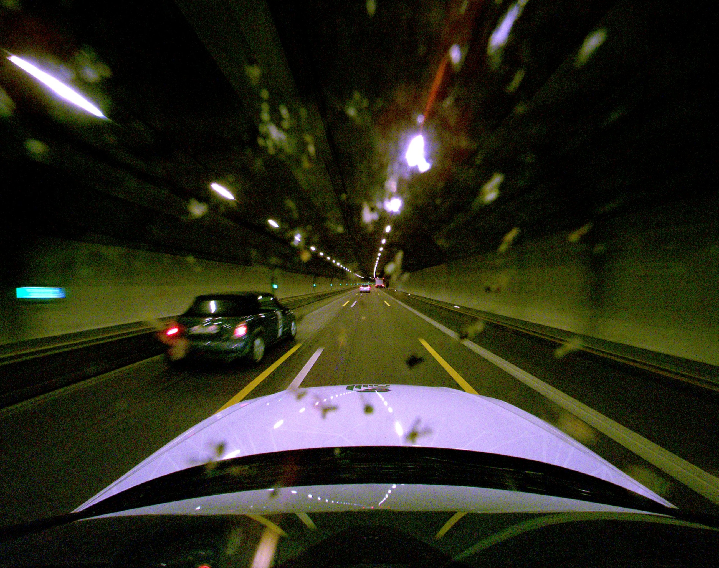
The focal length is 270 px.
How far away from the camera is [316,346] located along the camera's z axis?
658cm

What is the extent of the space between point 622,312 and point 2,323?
15551mm

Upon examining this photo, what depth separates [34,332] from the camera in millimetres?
7638

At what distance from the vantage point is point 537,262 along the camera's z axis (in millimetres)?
9634

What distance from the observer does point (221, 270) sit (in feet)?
58.0

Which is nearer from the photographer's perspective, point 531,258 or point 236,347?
point 236,347

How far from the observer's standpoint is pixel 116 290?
10.4 m

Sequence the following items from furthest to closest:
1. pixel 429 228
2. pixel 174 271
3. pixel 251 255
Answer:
pixel 251 255
pixel 429 228
pixel 174 271

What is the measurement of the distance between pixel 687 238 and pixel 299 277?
117 ft

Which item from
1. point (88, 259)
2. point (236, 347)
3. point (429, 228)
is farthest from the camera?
point (429, 228)

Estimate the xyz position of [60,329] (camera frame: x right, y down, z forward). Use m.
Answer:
(-9.36, 1.43, 8.27)

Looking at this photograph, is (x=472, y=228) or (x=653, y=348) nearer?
(x=653, y=348)

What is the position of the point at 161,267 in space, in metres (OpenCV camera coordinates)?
(-9.49, -0.68, 12.60)

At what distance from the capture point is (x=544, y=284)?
928 cm

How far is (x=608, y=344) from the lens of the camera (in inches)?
237

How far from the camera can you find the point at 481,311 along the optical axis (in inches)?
522

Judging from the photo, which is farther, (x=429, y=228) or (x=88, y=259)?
(x=429, y=228)

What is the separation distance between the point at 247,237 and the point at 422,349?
1565cm

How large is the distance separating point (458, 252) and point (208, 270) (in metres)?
15.5

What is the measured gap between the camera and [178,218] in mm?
12226

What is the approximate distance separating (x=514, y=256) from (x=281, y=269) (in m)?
23.6

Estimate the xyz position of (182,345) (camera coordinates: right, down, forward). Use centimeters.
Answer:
(-248, 85, 367)

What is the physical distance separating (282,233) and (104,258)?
9.75m
